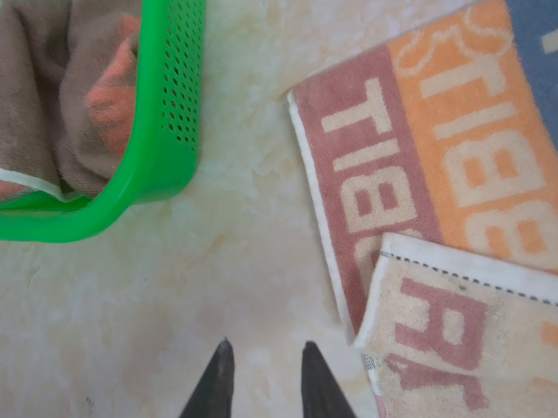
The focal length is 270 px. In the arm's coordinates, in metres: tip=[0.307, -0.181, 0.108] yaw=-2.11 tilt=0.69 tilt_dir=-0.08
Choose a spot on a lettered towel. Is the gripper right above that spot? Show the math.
Lettered towel: pixel (477, 147)
Where the gripper would land: (314, 299)
Gap right in the picture ≈ 0.101 m
Gap up in the picture ≈ 0.090 m
Picture right, in the arm's axes = (cos(yaw), sin(yaw)) = (cos(-2.11), sin(-2.11)) = (-0.513, -0.858)
Picture up, in the arm's axes = (-sin(yaw), cos(yaw)) = (0.858, -0.513)
Move = gap right × picture right + gap up × picture up = 0.101 × (-0.513, -0.858) + 0.090 × (0.858, -0.513) = (0.025, -0.133) m
New position = tip + move = (0.307, -0.181) + (0.025, -0.133) = (0.332, -0.314) m
Length of the move = √(0.025² + (-0.133)²) = 0.135 m
Lined up (within 0.02 m)? 0.135 ≥ 0.02, so no
